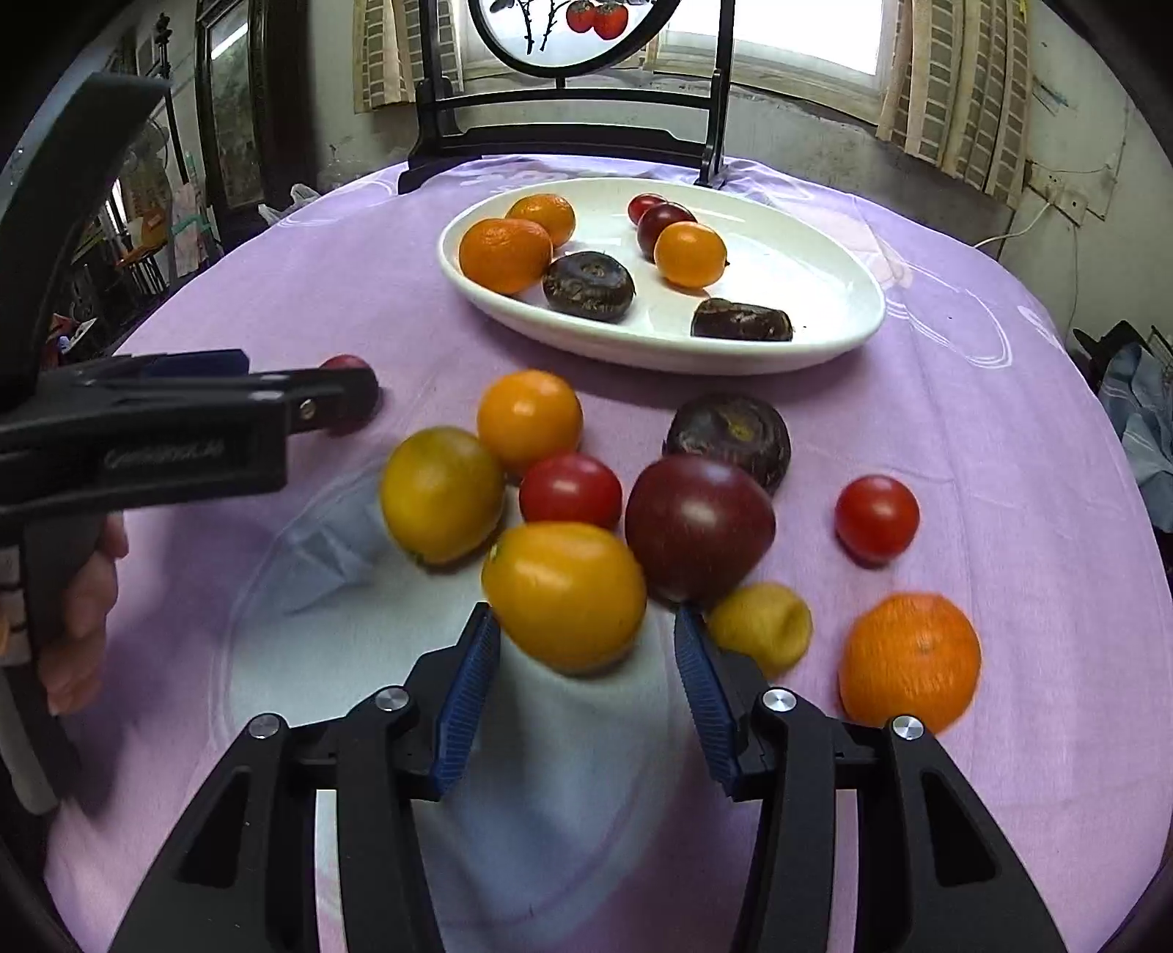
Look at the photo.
Camera-to-yellow-orange tomato @ (564, 587) range?
Answer: 9.9 centimeters
Quick one: depth of the white plate @ (784, 262)?
Answer: 25.6 centimeters
Does the yellow-orange tomato @ (564, 587) measure less than 6 centimeters from side to side? True or false?
Answer: true
What depth would a depth sensor at the camera report for the small red tomato @ (877, 514)?
Answer: 12.5 centimeters
